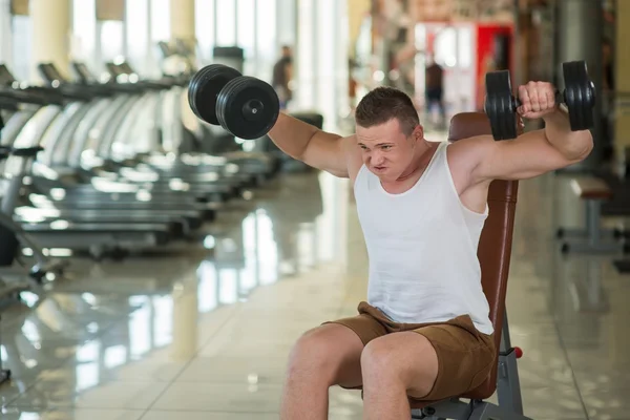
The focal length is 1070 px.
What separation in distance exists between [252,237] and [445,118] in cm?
1655

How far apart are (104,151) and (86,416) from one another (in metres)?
7.65

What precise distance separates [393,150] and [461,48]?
94.8 feet

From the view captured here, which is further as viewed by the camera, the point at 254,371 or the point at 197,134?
the point at 197,134

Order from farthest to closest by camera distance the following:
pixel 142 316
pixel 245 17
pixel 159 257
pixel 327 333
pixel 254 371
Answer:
1. pixel 245 17
2. pixel 159 257
3. pixel 142 316
4. pixel 254 371
5. pixel 327 333

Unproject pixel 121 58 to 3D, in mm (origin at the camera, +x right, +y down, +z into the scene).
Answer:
(-2296, -1798, 12664)

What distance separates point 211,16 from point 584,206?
9408mm

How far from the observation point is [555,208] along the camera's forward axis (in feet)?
30.2

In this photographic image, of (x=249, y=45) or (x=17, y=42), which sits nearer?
(x=17, y=42)

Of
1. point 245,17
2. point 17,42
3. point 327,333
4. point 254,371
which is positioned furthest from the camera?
point 245,17

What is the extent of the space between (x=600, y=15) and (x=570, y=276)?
6.87m

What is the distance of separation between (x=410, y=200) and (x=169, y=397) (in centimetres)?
158

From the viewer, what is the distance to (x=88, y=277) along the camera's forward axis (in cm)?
610

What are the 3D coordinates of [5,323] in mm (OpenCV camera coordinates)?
(-1425, 525, 4922)

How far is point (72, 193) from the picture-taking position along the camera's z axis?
8289 millimetres

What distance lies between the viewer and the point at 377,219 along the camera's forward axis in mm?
2604

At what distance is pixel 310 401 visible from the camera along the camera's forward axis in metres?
2.40

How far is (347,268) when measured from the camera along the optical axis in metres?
6.39

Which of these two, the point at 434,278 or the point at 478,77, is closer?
the point at 434,278

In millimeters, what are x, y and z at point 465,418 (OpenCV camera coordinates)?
(367, 507, 2600)

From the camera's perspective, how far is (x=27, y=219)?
23.3 ft

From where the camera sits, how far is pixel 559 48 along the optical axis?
13367mm

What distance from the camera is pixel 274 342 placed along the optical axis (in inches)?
180
